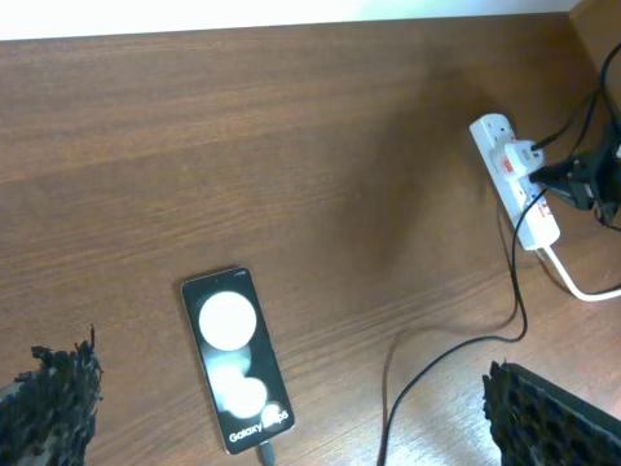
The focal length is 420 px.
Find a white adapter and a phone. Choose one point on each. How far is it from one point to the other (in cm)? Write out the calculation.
White adapter: pixel (511, 161), depth ≈ 56.8 cm
Phone: pixel (252, 407), depth ≈ 39.8 cm
Gap in the image plane ≈ 42.4 cm
Depth gap = 56.8 − 39.8 = 17.0 cm
Distance = √(gap in the image plane² + depth gap²) = √(42.4² + 17.0²) = 45.7 cm
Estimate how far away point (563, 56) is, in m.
0.794
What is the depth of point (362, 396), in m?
0.449
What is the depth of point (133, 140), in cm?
43.5
